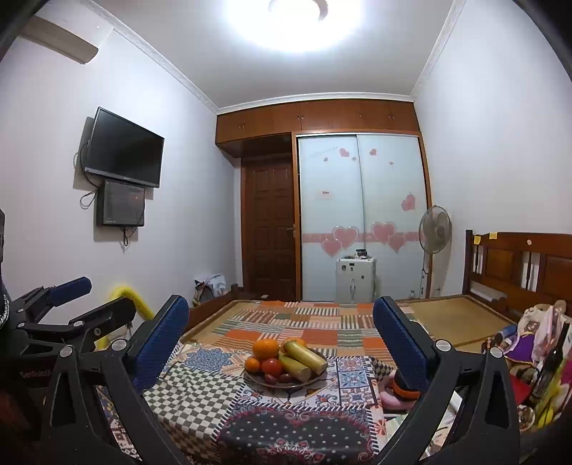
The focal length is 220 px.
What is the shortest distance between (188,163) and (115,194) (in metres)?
1.08

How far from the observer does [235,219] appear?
321.7cm

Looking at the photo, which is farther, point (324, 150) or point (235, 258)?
point (235, 258)

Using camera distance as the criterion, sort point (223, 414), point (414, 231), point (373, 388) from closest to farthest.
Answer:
point (223, 414) → point (373, 388) → point (414, 231)

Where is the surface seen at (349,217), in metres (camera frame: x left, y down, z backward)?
(-0.746, -0.213, -2.287)

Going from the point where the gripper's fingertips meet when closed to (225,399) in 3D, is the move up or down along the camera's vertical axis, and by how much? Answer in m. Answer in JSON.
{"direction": "down", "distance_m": 0.288}

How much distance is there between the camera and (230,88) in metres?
2.10

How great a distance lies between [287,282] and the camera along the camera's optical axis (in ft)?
9.91

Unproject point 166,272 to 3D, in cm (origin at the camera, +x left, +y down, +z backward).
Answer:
(97.8, 29.8, -172.6)

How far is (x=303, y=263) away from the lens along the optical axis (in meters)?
2.41

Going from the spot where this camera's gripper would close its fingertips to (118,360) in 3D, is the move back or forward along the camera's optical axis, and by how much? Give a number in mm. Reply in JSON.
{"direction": "back", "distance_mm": 74}

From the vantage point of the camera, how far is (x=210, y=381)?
1.350ft

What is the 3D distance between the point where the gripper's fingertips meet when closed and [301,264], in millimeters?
2303

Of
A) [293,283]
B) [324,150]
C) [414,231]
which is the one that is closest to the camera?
[414,231]

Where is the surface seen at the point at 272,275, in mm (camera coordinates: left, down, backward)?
(90, 533, -3078)

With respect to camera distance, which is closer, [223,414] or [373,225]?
[223,414]

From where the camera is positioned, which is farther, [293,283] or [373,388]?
[293,283]

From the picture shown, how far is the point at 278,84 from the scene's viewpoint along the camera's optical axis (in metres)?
2.10

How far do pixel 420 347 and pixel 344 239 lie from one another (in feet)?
7.62

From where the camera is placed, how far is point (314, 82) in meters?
2.03

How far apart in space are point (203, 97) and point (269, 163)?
134.8 centimetres

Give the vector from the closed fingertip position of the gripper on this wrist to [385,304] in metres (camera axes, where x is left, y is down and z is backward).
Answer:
(-0.051, -0.003, 0.032)

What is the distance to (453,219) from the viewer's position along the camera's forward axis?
1551 millimetres

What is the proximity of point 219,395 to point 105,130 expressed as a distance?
151.7 cm

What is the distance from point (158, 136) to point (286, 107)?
1606mm

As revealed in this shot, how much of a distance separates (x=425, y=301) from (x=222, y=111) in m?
3.10

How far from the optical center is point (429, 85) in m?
1.45
